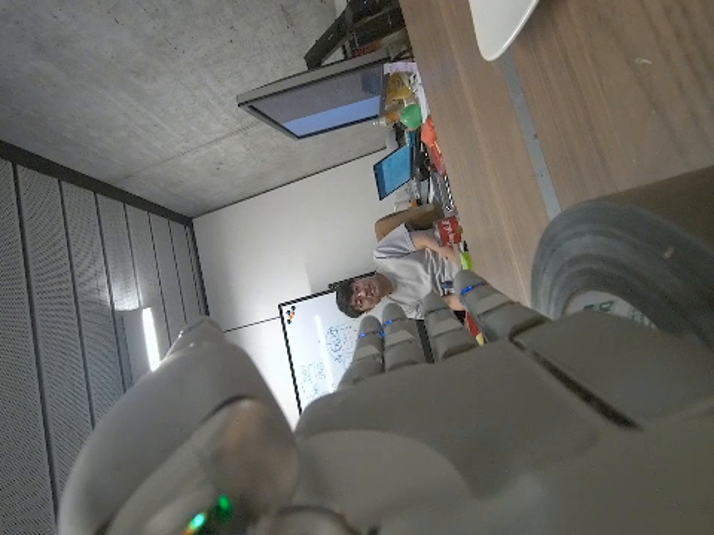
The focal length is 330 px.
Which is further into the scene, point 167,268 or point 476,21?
Point 167,268

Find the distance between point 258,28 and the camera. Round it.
4 ft

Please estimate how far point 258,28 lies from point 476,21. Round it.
4 ft

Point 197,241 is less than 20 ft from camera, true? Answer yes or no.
Yes

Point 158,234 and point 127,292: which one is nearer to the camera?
Point 127,292

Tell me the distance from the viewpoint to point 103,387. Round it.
5 ft

